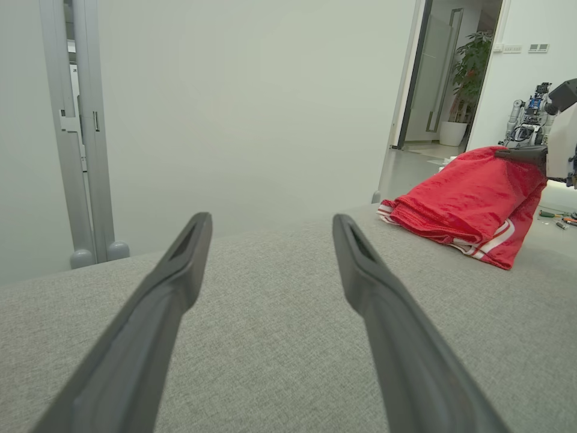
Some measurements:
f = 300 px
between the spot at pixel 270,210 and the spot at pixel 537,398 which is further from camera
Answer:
the spot at pixel 270,210
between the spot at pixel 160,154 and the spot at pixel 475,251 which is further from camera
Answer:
the spot at pixel 160,154
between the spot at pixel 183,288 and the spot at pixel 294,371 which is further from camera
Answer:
the spot at pixel 294,371
